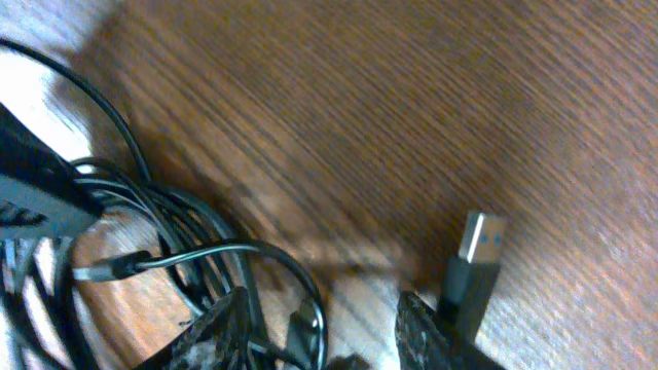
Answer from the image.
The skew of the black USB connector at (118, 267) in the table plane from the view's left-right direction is 13 degrees.
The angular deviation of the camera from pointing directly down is 16 degrees.
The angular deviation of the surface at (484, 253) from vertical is 54 degrees.
